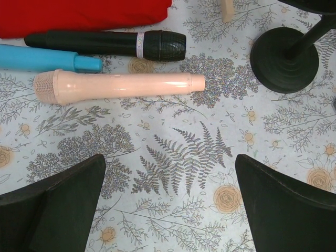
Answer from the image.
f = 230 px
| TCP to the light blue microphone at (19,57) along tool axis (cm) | 19.1 |
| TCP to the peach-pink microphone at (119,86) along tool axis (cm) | 16.1 |
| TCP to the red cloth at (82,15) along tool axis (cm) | 25.8 |
